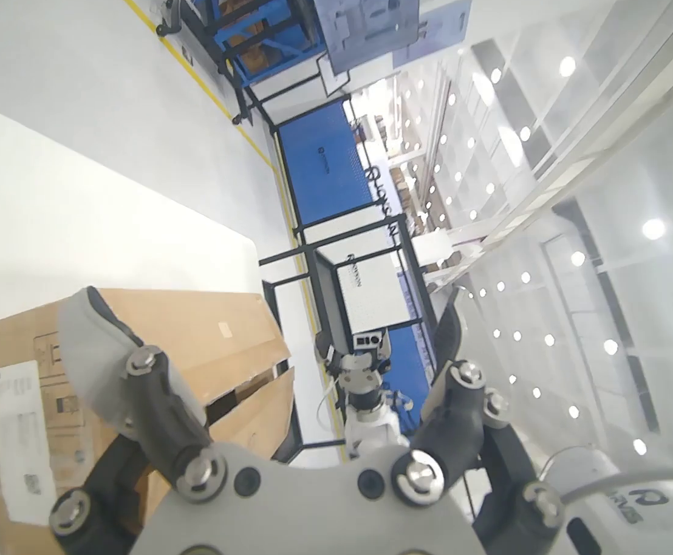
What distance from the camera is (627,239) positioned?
13.759ft

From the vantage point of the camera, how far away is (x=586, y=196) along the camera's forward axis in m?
4.738

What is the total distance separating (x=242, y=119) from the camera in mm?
2596

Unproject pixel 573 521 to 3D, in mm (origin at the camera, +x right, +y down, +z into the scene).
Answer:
(268, 273, 316)

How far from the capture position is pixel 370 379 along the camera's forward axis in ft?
1.629

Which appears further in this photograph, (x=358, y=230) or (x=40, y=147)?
(x=358, y=230)

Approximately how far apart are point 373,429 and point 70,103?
1549mm

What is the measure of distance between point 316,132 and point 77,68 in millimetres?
2766

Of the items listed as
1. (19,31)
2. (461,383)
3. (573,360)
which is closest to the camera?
(461,383)

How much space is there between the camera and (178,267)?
53.0 centimetres

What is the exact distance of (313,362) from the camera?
3045 mm

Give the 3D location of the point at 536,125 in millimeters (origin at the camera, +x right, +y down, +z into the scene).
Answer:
(2923, -2224, 4342)

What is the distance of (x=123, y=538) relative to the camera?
0.061 meters

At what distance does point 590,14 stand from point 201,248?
5.026m

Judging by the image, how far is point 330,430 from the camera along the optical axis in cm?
298.7

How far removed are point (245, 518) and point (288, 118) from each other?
13.515 feet

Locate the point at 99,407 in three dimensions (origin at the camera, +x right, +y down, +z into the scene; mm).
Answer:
(-64, 35, 70)

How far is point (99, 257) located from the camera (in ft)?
1.215

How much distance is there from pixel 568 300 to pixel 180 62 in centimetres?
623.7

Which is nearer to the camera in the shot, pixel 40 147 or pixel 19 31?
pixel 40 147

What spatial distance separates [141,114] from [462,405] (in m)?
1.899

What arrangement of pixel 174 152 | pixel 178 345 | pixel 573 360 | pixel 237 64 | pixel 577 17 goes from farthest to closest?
pixel 573 360, pixel 577 17, pixel 237 64, pixel 174 152, pixel 178 345

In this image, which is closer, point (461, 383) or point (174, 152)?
point (461, 383)
